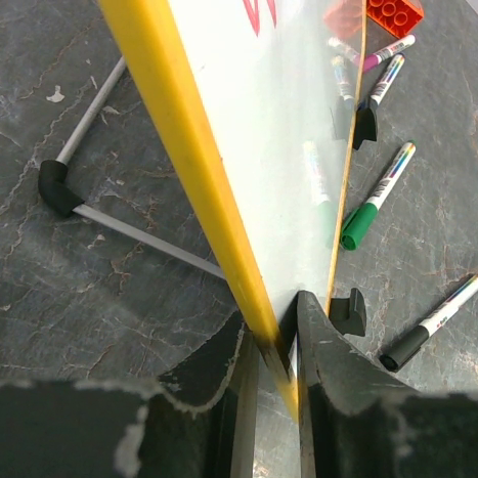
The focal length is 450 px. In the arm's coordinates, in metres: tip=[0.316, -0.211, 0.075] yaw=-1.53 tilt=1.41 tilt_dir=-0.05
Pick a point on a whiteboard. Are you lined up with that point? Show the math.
Whiteboard: at (265, 45)
Where the gripper would land, going straight down: (277, 302)
Gap right in the image ≈ -0.041 m
Gap up in the image ≈ 0.024 m
Image right, in the arm's axes = (cos(yaw), sin(yaw)) = (cos(-1.53), sin(-1.53)) = (0.041, -0.999)
Image up, in the arm's axes = (-sin(yaw), cos(yaw)) = (0.999, 0.041)
Move = gap right × image right + gap up × image up = -0.041 × (0.041, -0.999) + 0.024 × (0.999, 0.041) = (0.022, 0.042) m
New position = tip + move = (0.316, -0.211) + (0.022, 0.042) = (0.338, -0.169) m
Distance to move = √(0.022² + 0.042²) = 0.047 m
Lined up (within 0.02 m)? 0.047 ≥ 0.02, so no
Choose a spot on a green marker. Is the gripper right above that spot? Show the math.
Green marker: at (358, 220)
Where the gripper would land, going straight down: (277, 302)
Gap right in the image ≈ 0.095 m
Gap up in the image ≈ 0.097 m
Image right, in the arm's axes = (cos(yaw), sin(yaw)) = (cos(-1.53), sin(-1.53)) = (0.041, -0.999)
Image up, in the arm's axes = (-sin(yaw), cos(yaw)) = (0.999, 0.041)
Move = gap right × image right + gap up × image up = 0.095 × (0.041, -0.999) + 0.097 × (0.999, 0.041) = (0.101, -0.091) m
New position = tip + move = (0.316, -0.211) + (0.101, -0.091) = (0.417, -0.302) m
Distance to move = √(0.101² + (-0.091)²) = 0.136 m
Lined up (within 0.02 m)? 0.136 ≥ 0.02, so no
